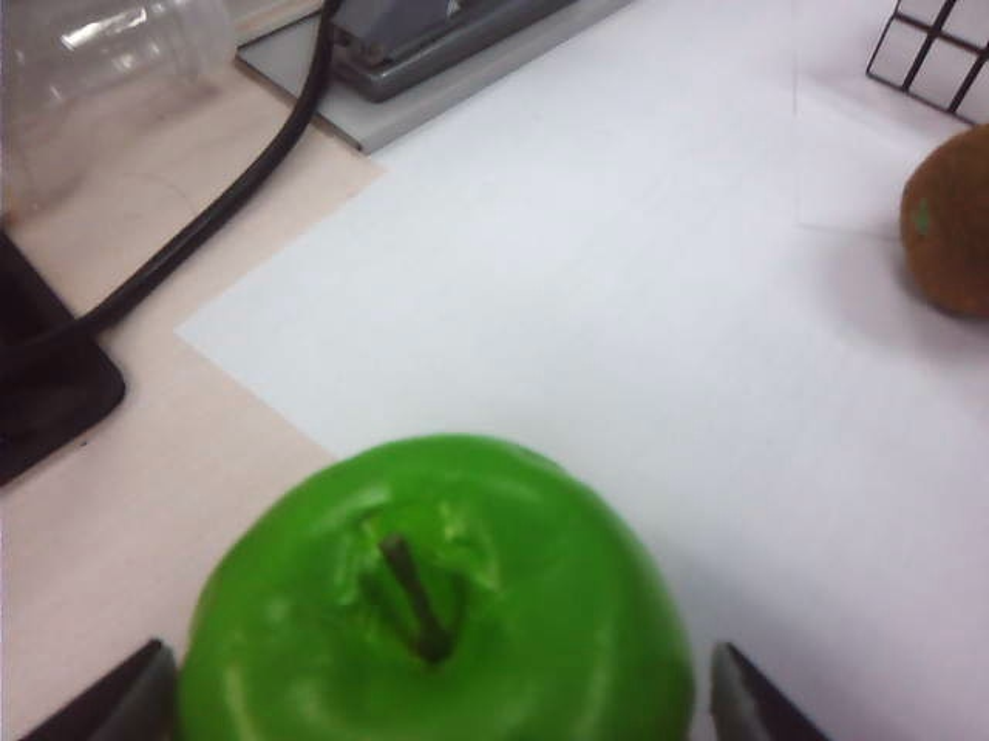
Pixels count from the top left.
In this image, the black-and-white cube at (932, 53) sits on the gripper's right.
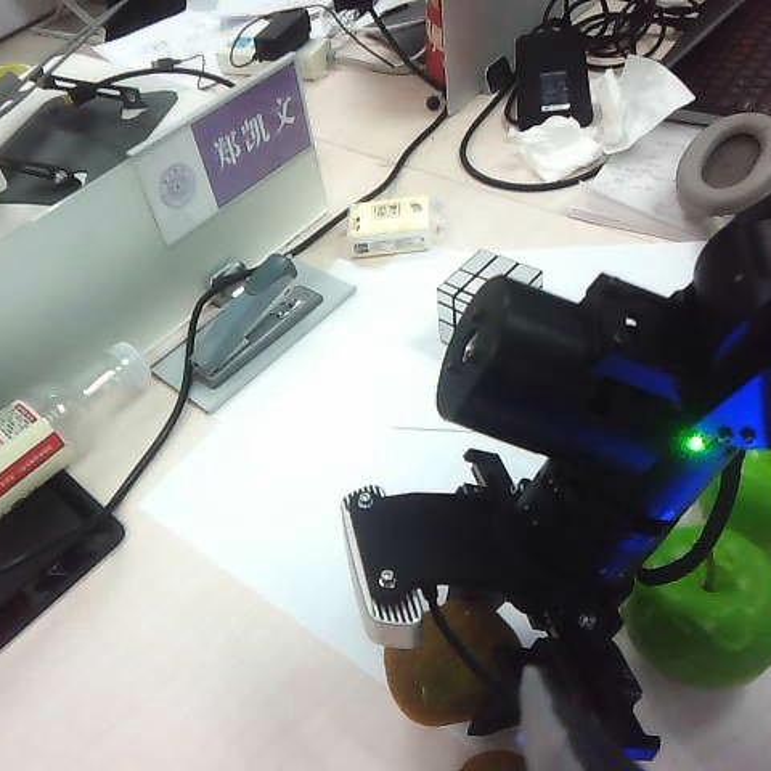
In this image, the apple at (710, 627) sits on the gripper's right.
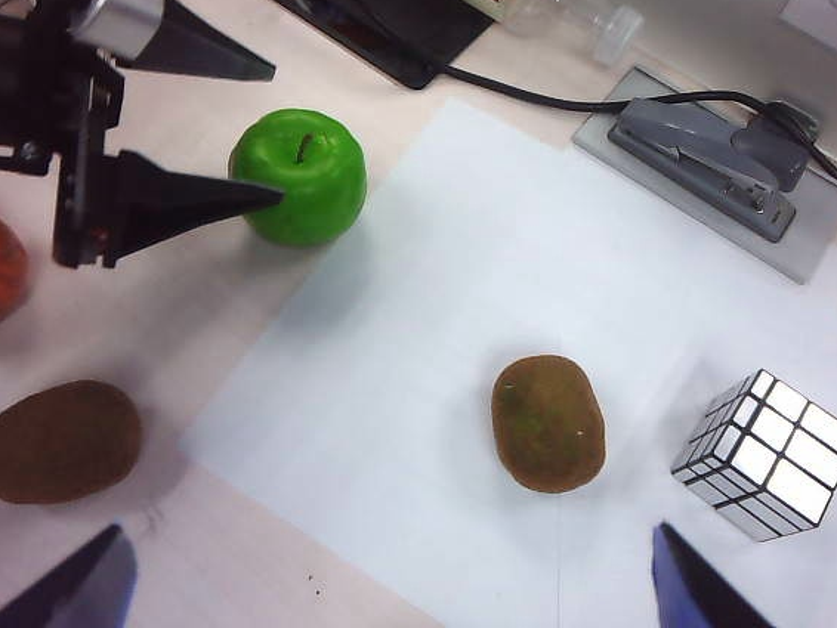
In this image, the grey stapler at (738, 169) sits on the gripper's right.
